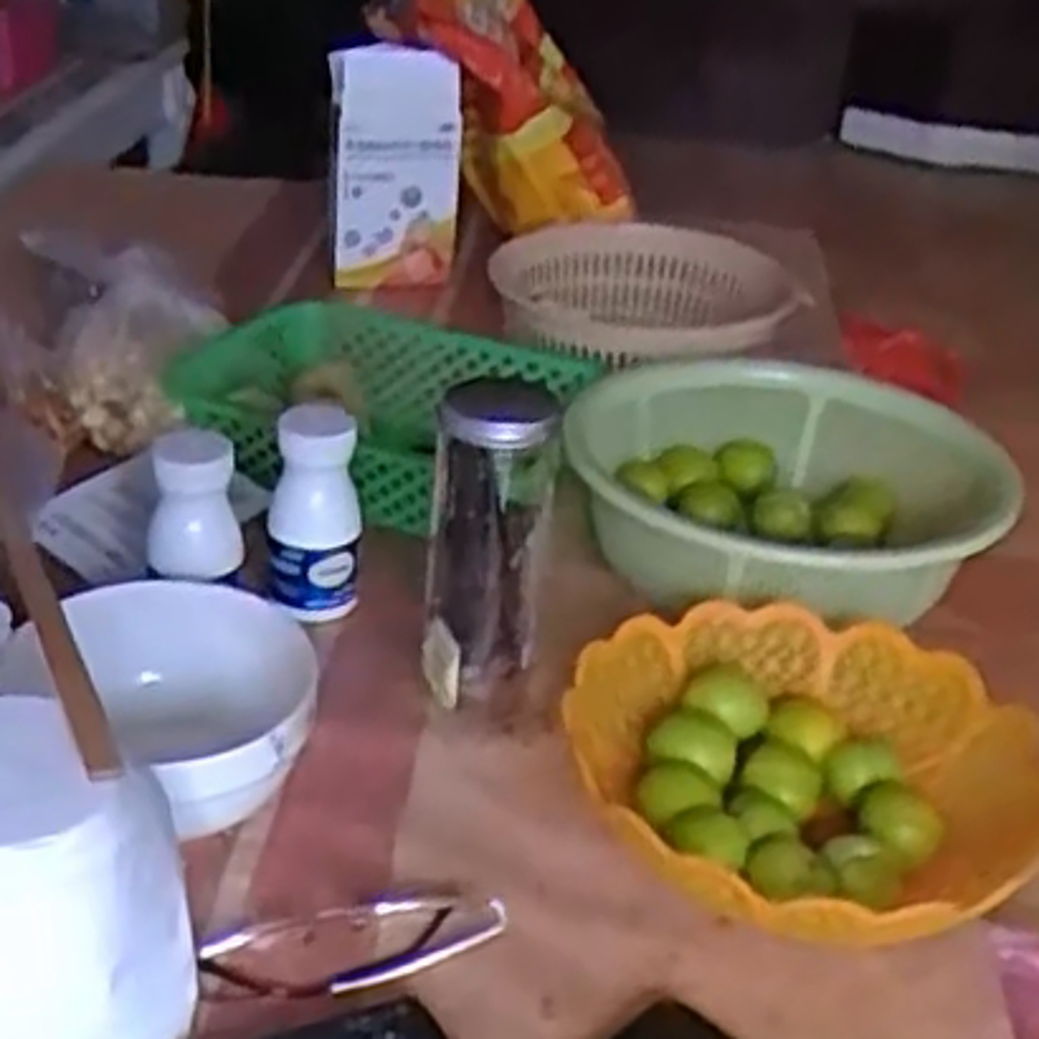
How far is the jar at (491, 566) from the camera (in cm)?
70.7
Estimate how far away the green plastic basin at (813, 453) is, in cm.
83.7
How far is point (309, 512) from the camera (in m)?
0.755
